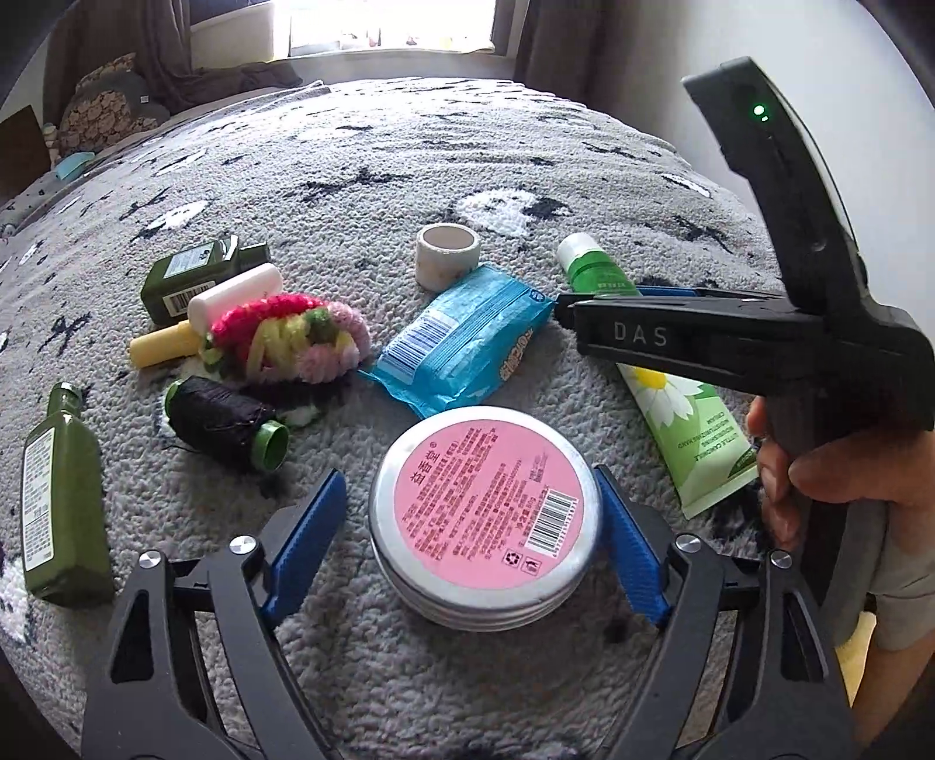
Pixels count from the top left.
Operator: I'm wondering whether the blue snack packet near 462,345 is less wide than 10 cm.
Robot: yes
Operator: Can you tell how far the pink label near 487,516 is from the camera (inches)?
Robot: 3.5 in
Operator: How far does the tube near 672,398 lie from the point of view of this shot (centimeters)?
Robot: 13.8 cm
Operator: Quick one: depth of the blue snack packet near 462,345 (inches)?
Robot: 5.6 in
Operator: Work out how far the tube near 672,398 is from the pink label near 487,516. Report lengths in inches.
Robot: 4.0 in
